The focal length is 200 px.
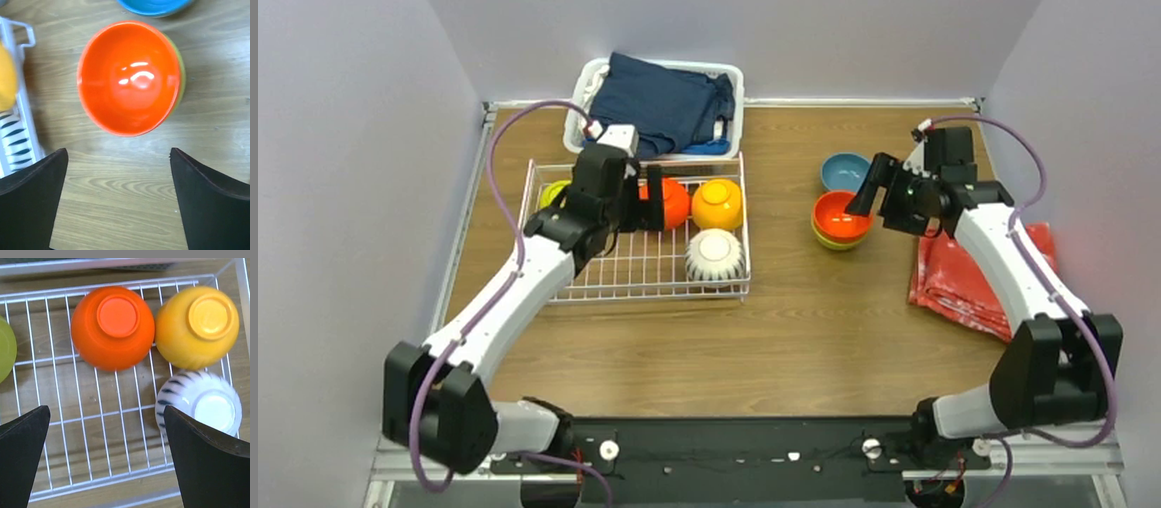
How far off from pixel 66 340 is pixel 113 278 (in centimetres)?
12.7

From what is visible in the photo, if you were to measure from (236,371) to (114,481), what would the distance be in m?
0.27

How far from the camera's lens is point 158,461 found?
32.9cm

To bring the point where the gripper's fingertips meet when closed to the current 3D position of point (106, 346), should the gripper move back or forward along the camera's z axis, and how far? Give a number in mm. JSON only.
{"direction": "forward", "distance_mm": 86}

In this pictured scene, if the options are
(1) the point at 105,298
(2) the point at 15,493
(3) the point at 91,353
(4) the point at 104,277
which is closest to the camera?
(2) the point at 15,493

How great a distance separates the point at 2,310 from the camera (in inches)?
11.67

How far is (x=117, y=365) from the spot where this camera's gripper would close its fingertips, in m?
0.12

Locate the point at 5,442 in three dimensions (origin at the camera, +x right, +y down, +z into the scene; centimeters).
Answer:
(-5.4, 2.7, 8.8)

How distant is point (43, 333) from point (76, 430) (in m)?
0.16

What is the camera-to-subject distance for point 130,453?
0.32 metres

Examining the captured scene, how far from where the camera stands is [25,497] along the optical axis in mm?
109

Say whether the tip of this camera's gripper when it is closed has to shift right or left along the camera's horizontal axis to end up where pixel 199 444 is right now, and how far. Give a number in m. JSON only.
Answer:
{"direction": "right", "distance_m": 0.046}

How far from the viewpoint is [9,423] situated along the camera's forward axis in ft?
0.35

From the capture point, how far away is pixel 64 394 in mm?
308

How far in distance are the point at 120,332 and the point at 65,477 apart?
9.06 inches

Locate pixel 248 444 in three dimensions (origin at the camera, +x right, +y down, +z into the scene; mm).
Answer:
(48, 24, 81)

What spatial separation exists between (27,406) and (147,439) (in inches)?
7.59

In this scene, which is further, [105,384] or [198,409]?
[105,384]

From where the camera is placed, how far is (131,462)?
322mm

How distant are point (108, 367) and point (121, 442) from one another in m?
0.13

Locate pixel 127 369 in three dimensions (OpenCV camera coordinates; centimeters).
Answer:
(0.4, -2.1, 32.7)

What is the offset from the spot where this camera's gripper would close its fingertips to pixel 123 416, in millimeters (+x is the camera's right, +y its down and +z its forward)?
(11, 33, 174)

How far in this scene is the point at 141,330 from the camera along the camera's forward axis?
239mm

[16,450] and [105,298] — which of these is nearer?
[16,450]

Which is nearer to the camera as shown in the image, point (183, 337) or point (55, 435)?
point (183, 337)

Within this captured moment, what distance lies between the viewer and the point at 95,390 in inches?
12.48

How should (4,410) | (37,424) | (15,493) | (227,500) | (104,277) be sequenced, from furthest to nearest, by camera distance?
(104,277), (4,410), (37,424), (15,493), (227,500)
